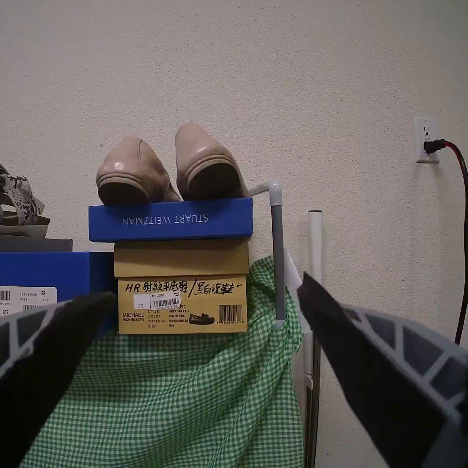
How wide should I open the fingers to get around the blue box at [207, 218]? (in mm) 37
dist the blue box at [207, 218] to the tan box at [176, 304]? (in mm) 103
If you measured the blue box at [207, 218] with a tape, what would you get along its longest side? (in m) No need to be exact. 0.17
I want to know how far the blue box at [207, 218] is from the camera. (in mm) 292
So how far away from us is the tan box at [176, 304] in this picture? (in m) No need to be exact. 0.32
